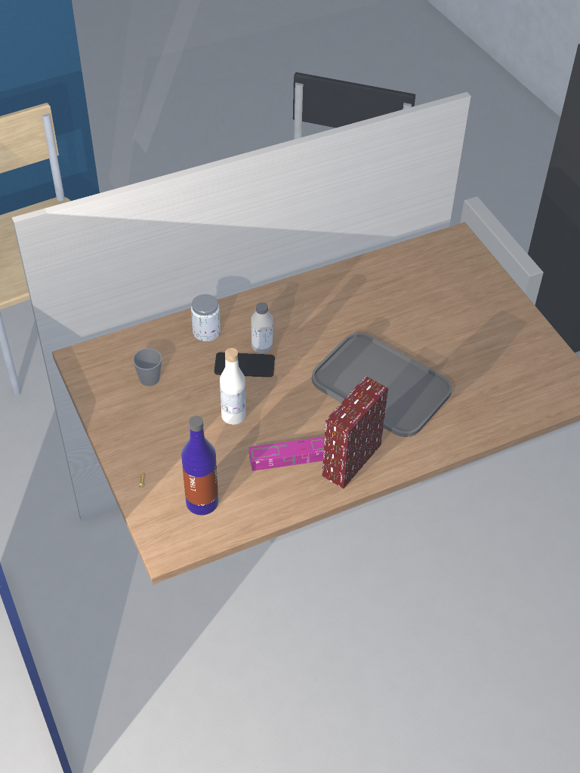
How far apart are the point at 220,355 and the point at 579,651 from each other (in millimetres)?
1451

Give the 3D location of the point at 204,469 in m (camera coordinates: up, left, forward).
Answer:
(-0.181, 0.188, 2.468)

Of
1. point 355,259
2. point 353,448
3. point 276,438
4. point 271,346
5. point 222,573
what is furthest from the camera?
point 222,573

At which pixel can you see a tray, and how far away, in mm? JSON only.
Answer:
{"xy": [390, 369], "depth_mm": 2896}

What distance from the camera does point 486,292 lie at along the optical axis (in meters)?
3.087

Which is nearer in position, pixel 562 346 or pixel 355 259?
pixel 562 346

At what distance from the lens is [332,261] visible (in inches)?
129.15

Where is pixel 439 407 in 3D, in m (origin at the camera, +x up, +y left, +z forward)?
(-0.052, -0.372, 2.808)

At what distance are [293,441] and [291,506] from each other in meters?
0.164

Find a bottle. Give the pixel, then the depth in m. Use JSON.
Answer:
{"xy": [262, 329], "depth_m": 2.860}

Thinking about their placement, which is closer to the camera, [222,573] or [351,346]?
[351,346]

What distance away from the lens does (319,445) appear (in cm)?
269.0

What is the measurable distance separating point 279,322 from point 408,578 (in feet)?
3.369

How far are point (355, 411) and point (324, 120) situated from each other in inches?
67.78

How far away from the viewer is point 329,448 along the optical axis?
8.456ft

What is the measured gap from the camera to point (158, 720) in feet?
10.587

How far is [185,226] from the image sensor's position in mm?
2931

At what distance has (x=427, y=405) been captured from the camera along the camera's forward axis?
111.00 inches

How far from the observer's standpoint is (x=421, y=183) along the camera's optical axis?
3.207 meters
